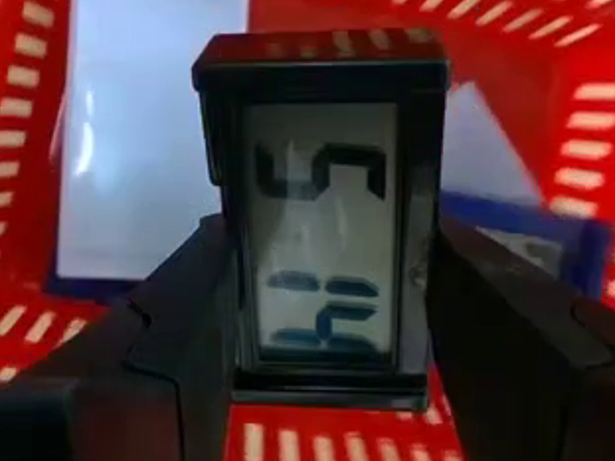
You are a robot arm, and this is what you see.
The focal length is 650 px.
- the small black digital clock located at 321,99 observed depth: 3 in.
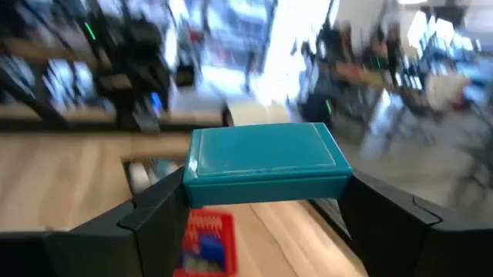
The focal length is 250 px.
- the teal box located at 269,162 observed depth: 4 in.
